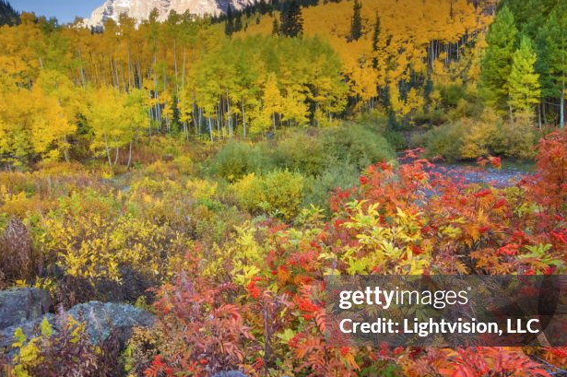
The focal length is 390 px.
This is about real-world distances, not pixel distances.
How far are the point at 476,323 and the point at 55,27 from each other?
5104 cm

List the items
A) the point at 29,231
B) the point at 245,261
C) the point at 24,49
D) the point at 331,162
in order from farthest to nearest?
1. the point at 24,49
2. the point at 331,162
3. the point at 29,231
4. the point at 245,261

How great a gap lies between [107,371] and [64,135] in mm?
22887

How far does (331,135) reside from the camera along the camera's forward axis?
23.1 metres

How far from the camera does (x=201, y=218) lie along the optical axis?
34.8 ft

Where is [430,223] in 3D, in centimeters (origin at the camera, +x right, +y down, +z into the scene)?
(172, 43, 496)

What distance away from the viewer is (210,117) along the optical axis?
4055 centimetres

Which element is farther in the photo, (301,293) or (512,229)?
(512,229)

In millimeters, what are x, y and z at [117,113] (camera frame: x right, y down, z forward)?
(-10094, -4497, 22535)

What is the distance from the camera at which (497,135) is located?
29039mm

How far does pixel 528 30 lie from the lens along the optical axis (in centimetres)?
4230

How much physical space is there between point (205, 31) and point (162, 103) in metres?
10.4

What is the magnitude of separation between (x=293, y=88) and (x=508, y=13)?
20.9m

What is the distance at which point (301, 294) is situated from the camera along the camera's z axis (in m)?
3.78

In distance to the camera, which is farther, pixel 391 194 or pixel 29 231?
pixel 29 231

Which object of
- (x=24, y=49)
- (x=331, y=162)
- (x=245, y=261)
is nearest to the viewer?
(x=245, y=261)

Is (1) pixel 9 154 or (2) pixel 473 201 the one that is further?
(1) pixel 9 154

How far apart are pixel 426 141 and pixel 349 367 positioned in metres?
32.3

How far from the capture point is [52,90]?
87.9 feet

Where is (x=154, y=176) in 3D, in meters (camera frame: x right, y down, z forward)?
(-6.84, -0.62, 19.66)

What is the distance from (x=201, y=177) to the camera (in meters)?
20.7

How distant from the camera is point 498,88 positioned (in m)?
39.2

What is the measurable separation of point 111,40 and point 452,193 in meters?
45.4
